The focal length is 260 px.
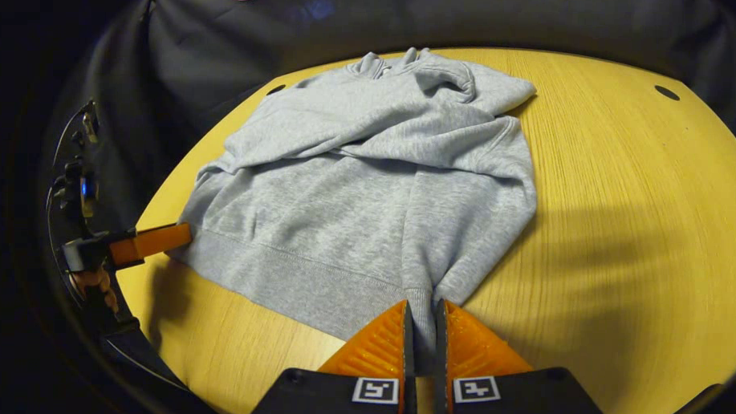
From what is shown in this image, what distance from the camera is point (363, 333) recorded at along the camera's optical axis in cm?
11.0

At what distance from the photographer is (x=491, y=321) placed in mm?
120

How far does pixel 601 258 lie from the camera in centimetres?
11.2

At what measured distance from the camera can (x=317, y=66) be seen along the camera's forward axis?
57.6 centimetres

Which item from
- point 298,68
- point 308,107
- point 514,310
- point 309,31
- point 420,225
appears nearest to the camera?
point 514,310

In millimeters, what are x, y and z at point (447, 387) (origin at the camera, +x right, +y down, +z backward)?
(22, 70, -63)

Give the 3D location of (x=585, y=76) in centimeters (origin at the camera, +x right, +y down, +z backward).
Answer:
(33.8, -25.1, -25.3)

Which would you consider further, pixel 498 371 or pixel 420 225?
pixel 420 225

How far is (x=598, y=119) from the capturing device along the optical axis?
18.8 cm

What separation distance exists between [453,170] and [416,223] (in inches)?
2.49

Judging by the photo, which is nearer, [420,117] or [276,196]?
[420,117]

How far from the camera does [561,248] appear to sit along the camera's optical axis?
129 mm

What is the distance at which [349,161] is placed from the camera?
9.04 inches

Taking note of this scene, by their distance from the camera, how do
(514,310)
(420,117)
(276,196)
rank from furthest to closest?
(276,196), (420,117), (514,310)

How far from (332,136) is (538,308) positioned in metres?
0.235

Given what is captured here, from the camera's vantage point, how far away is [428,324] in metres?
0.125

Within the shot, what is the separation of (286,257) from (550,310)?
18.6 centimetres

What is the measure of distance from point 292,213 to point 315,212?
2.1 centimetres

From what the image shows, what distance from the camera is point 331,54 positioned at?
0.540 meters

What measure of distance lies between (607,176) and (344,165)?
23.6cm

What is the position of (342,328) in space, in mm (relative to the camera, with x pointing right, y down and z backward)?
(-20, 86, -146)

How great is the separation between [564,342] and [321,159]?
26.2 cm

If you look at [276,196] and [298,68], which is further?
[298,68]
